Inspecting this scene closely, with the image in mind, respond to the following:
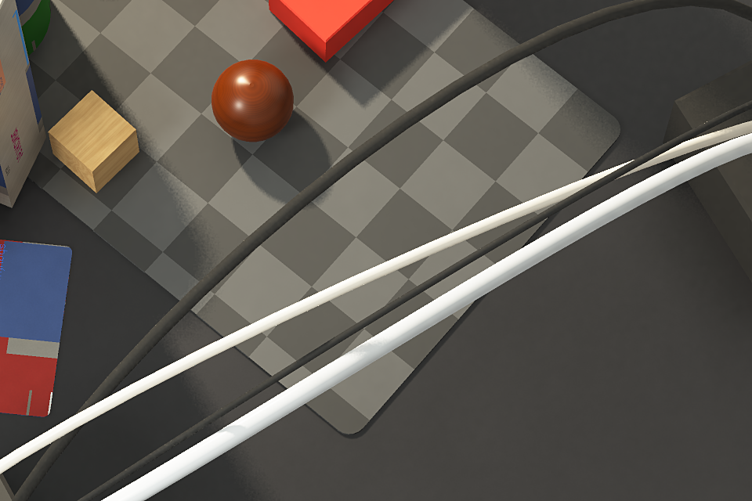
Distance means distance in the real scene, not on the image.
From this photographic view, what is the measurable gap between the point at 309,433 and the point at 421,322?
0.661 ft

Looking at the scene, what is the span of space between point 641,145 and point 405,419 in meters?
0.182

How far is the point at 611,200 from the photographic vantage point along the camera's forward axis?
4.463ft

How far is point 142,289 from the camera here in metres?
1.511

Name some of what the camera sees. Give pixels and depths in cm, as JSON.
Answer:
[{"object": "block", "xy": [94, 141], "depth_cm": 150.2}]

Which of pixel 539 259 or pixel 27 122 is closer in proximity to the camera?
pixel 539 259

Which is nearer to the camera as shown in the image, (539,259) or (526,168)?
(539,259)

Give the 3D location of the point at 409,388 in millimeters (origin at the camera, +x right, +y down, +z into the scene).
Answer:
(16, 66, 1497)

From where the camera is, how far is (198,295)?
128.8 cm

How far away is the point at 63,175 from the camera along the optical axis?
1.528 m

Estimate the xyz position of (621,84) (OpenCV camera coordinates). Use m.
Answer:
(0.121, -0.082, 1.550)

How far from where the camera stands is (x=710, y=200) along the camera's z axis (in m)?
1.512

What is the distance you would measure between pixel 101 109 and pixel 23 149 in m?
0.042

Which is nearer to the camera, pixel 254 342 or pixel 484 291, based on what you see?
pixel 484 291

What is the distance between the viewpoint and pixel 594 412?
1.495m

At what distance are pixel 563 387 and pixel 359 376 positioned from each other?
0.318ft

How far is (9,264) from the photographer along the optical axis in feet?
4.965

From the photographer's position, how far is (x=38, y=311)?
150.6 cm
